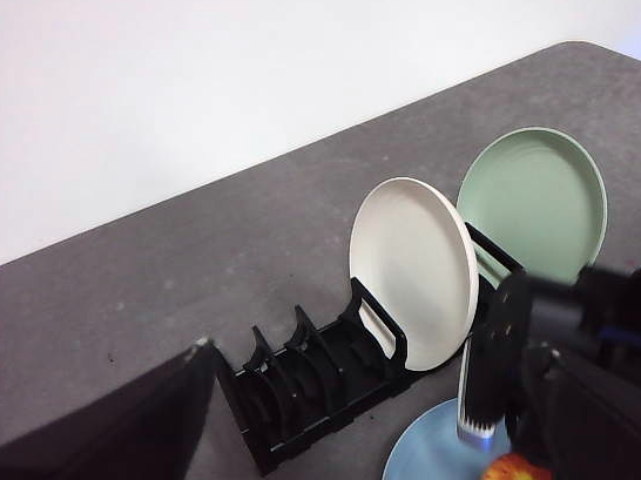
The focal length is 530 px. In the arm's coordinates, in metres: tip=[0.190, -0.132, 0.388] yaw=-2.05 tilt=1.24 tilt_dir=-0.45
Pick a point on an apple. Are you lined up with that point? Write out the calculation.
Apple: pixel (511, 474)
Going straight down, the gripper lands: below the picture
Offset right in the picture: about 0.079 m
Offset up in the picture: about 0.121 m
Picture right, in the arm's axes = (cos(yaw), sin(yaw)) = (cos(-2.05), sin(-2.05)) = (-0.461, -0.887)
Picture up, in the arm's axes = (-sin(yaw), cos(yaw)) = (0.887, -0.461)
Move = offset right * picture right + offset up * picture up = 0.079 * (-0.461, -0.887) + 0.121 * (0.887, -0.461) = (0.071, -0.126) m
New position = tip + move = (0.190, -0.132) + (0.071, -0.126) = (0.261, -0.258) m
Distance to move = sqrt(0.071^2 + (-0.126)^2) = 0.145 m
Lined up (within 0.02 m)? 0.145 >= 0.02, so no
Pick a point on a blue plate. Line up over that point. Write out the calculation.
Blue plate: pixel (433, 472)
Going straight down, the gripper lands: below the picture
Offset right in the picture: about 0.022 m
Offset up in the picture: about 0.162 m
Picture right, in the arm's axes = (cos(yaw), sin(yaw)) = (cos(-2.05), sin(-2.05)) = (-0.461, -0.887)
Picture up, in the arm's axes = (-sin(yaw), cos(yaw)) = (0.887, -0.461)
Move = offset right * picture right + offset up * picture up = 0.022 * (-0.461, -0.887) + 0.162 * (0.887, -0.461) = (0.134, -0.094) m
New position = tip + move = (0.190, -0.132) + (0.134, -0.094) = (0.324, -0.226) m
Distance to move = sqrt(0.134^2 + (-0.094)^2) = 0.164 m
Lined up already (within 0.02 m)? 0.164 >= 0.02, so no
